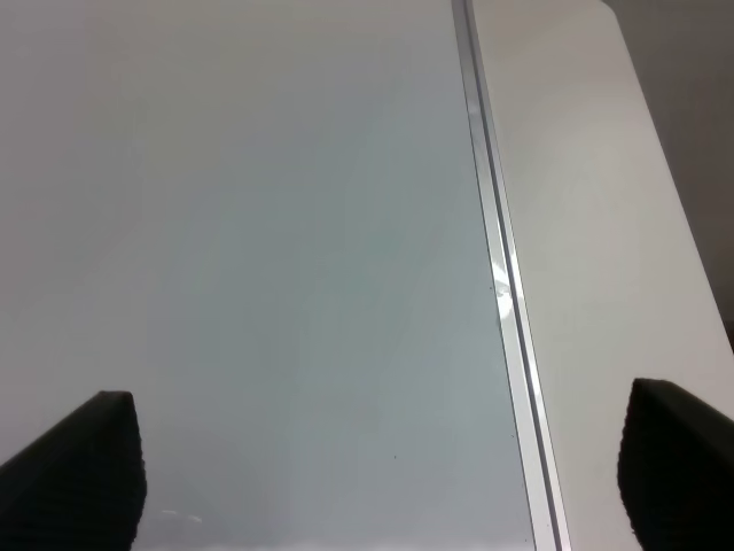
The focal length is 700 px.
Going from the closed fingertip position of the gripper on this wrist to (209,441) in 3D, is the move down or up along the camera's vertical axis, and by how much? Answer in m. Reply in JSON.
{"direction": "down", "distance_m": 0.053}

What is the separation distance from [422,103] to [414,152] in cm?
5.0

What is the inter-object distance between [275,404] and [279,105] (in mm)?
225

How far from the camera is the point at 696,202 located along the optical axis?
1.023 meters

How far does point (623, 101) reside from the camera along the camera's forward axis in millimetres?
579

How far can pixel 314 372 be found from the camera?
387mm

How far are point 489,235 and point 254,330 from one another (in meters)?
0.173

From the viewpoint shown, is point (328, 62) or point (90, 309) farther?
point (328, 62)

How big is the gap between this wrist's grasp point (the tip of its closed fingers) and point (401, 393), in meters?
0.273

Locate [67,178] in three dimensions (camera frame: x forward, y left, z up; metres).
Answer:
(0.426, 0.183, 0.059)

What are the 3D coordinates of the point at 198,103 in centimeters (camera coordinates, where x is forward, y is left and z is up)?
(48.0, 11.7, 11.8)

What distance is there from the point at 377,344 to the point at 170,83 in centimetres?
23.9

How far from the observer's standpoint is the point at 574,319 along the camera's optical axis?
45.1cm

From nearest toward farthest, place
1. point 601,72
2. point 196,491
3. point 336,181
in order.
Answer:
1. point 196,491
2. point 336,181
3. point 601,72

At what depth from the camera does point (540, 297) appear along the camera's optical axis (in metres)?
0.457

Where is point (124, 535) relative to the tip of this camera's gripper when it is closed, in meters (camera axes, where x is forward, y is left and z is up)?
(-0.010, 0.041, -0.011)

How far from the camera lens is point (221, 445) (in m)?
0.355

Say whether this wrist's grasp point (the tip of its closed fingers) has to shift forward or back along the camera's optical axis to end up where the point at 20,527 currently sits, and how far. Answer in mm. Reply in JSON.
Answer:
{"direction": "back", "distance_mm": 40}

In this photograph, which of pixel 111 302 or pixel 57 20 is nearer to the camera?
pixel 111 302

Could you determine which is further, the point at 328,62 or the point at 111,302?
the point at 328,62

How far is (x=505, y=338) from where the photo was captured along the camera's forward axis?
0.427 m

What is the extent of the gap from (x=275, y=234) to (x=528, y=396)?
180 mm

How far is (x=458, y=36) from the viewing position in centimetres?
58.6

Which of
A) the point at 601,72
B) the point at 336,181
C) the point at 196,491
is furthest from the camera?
the point at 601,72

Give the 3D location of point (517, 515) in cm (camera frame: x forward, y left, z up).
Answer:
(36.4, -7.7, -12.4)

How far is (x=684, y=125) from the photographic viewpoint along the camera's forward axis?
923 mm

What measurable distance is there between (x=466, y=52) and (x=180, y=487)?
40.8 cm
